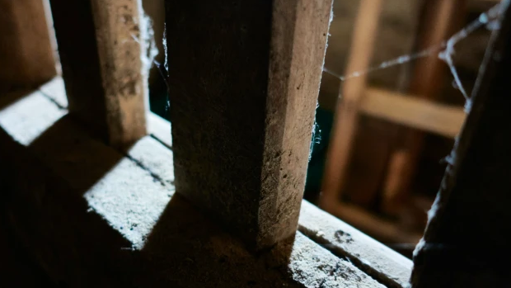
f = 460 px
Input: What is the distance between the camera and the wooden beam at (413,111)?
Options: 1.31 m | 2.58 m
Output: 1.31 m
